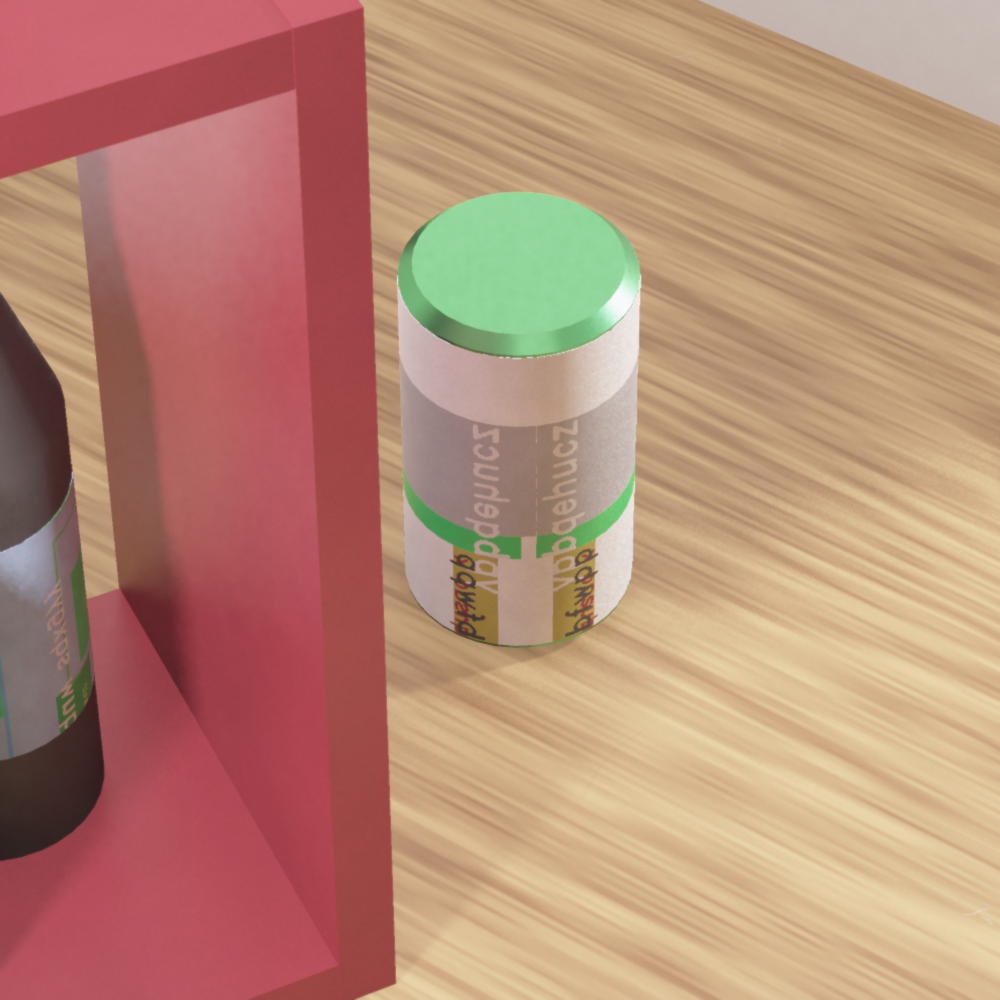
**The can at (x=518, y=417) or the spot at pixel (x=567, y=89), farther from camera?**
The spot at pixel (x=567, y=89)

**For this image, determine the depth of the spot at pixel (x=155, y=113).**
Approx. 84.0 centimeters

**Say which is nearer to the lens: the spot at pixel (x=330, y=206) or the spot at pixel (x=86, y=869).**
The spot at pixel (x=330, y=206)

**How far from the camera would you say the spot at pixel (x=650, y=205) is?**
Approx. 130.1 centimeters

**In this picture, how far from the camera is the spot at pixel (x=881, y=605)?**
Approx. 117.5 centimeters

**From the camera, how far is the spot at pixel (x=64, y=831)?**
Approx. 109.1 centimeters

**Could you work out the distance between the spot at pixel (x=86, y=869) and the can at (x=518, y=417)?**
Approx. 16.8 centimeters

